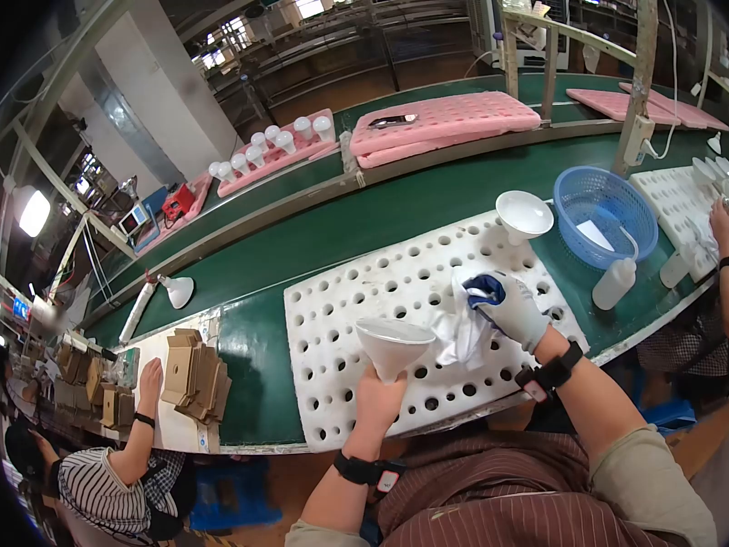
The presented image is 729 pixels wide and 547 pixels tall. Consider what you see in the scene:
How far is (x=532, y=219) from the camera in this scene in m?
0.451

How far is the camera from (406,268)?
1.871 ft

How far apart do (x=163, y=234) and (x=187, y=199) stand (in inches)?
8.88

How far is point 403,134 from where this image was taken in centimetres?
65.6

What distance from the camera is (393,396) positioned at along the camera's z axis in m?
0.370

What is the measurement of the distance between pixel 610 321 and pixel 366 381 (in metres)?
0.500

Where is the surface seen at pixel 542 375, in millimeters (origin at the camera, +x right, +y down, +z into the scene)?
(241, 139, 309)

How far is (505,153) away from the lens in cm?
73.0

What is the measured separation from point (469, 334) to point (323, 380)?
0.279m

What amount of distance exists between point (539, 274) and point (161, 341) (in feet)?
3.638

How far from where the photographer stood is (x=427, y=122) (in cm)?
67.1

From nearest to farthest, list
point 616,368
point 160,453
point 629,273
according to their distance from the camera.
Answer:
point 629,273 → point 160,453 → point 616,368

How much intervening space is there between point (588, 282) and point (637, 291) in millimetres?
141

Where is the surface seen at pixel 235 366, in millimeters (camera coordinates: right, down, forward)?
(-321, 224, 608)

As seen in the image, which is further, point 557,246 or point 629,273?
point 557,246

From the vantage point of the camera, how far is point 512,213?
46.0 centimetres

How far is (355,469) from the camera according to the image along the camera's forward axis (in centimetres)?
33.5

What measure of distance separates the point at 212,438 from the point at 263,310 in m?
0.363

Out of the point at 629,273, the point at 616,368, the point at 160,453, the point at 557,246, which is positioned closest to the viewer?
the point at 629,273

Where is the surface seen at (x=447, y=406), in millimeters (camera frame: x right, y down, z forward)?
(134, 220, 411)

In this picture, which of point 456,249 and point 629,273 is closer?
point 629,273

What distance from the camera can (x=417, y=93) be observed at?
1.083 m
